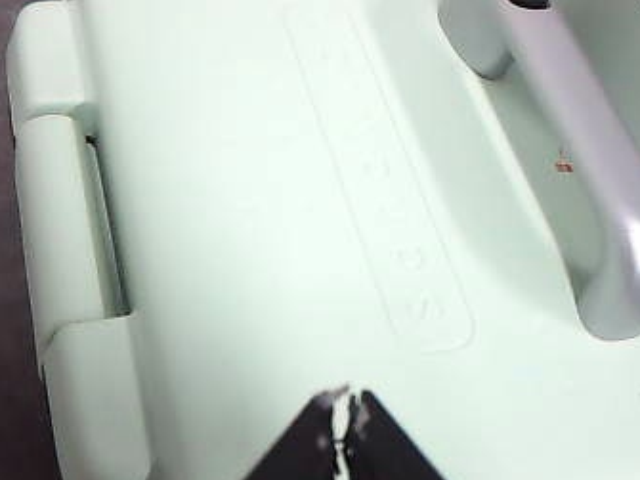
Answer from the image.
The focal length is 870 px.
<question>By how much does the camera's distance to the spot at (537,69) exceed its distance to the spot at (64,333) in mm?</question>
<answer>38</answer>
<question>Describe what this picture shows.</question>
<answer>A dark gripper points toward a pale mint-green, case-like object with a hinge-like part on the left, raised lettering and a silvery handle on the right.</answer>
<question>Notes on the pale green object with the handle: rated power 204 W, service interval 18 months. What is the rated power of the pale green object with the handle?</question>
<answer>Its rated power is 204 W.</answer>
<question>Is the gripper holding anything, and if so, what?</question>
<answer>It doesn't appear to be holding anything</answer>
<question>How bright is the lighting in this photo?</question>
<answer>Bright, with pale areas washed out</answer>
